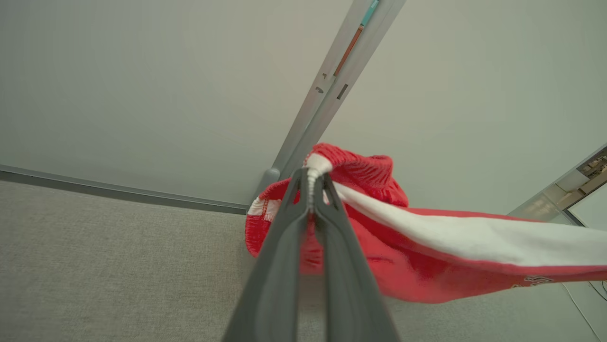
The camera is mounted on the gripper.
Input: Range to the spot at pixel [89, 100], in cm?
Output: Close to 40.6 centimeters.
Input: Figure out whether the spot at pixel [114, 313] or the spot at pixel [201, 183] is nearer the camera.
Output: It's the spot at pixel [114, 313].
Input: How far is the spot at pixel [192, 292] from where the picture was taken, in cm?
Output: It's roughly 20.5 centimeters from the lens.
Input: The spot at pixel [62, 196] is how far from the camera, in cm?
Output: Somewhere near 22.3 centimeters.
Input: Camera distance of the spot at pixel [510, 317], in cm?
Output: The spot at pixel [510, 317] sits about 38.7 centimeters away.
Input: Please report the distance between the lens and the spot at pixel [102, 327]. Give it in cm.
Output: About 16.0 centimeters from the camera.
